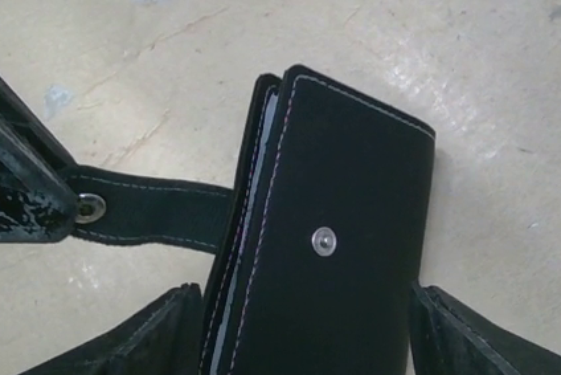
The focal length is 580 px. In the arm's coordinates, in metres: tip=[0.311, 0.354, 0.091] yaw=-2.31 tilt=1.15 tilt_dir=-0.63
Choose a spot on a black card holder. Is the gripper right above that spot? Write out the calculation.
Black card holder: pixel (331, 245)
Going straight down, the gripper lands at: (329, 329)
Gap right in the image ≈ 0.002 m
Gap up in the image ≈ 0.026 m
Image right, in the arm's axes = (cos(yaw), sin(yaw)) = (cos(-2.31), sin(-2.31)) = (-0.674, -0.739)
Image up, in the arm's axes = (-sin(yaw), cos(yaw)) = (0.739, -0.674)
Move = gap right × image right + gap up × image up = 0.002 × (-0.674, -0.739) + 0.026 × (0.739, -0.674) = (0.018, -0.019) m
Target = tip + move = (0.311, 0.354) + (0.018, -0.019) = (0.329, 0.335) m
Distance to move = √(0.018² + (-0.019)²) = 0.026 m
Lined up (within 0.02 m)? 0.026 ≥ 0.02, so no
